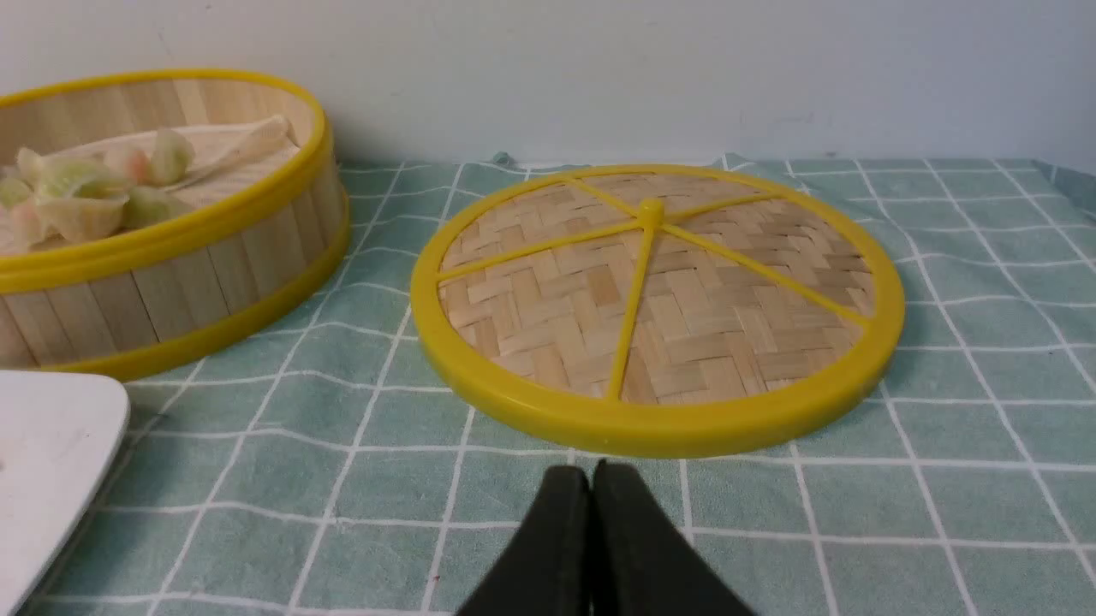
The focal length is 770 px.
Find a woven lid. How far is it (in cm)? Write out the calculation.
Pixel: (676, 317)
Edge pixels: (412, 311), (904, 311)
Span in pixels = 904 - 412 = 492 px
Real span ≈ 23.9 cm
Distance from the camera = focal length * real span / span in pixels = 770 * 23.9 / 492 = 37.4 cm
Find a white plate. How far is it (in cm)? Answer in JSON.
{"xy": [52, 445], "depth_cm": 33.3}
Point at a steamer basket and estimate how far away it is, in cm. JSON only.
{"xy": [170, 269], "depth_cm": 36.4}
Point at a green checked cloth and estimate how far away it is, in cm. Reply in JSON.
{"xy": [941, 512], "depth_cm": 29.8}
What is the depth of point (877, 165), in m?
0.54
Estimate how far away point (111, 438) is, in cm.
31.5
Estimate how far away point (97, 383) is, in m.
0.34
